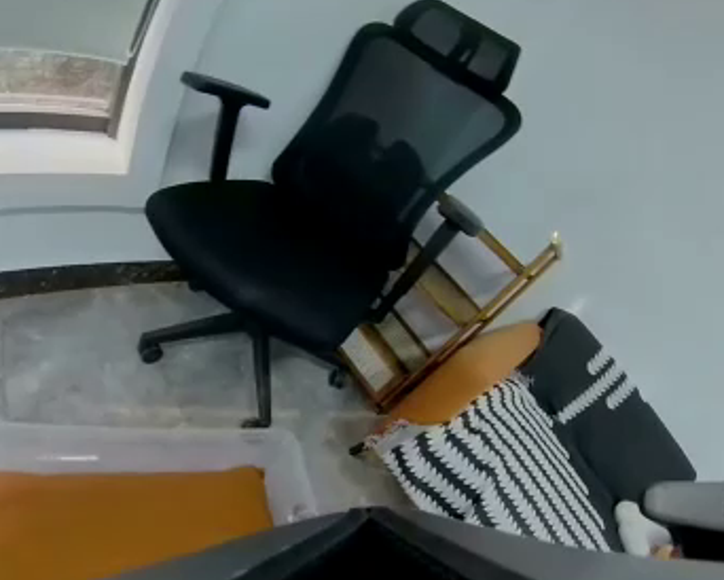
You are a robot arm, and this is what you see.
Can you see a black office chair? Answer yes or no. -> Yes
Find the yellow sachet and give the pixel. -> Not in the image
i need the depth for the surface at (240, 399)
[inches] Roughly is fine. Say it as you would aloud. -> Thirty-two inches
